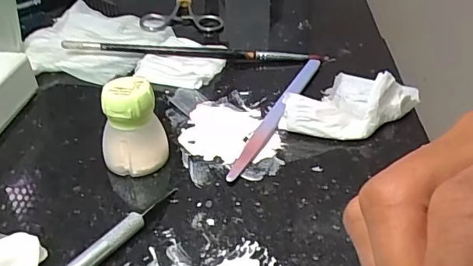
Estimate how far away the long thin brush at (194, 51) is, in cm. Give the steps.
Edge pixels: (60, 44), (330, 59)
Actual size across the view ≈ 19.5 cm
Size in pixels = √((330 − 60)² + (59 − 44)²) = 270 px
Focal length ≈ 460 px
Depth = focal length × actual size / size in pixels = 460 × 19.5 / 270 = 33.2 cm
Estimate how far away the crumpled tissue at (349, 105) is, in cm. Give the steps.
Edge pixels: (285, 107), (419, 101)
Actual size across the view ≈ 7.8 cm
Size in pixels = √((419 − 285)² + (107 − 101)²) = 134 px
Depth = focal length × actual size / size in pixels = 460 × 7.8 / 134 = 26.8 cm
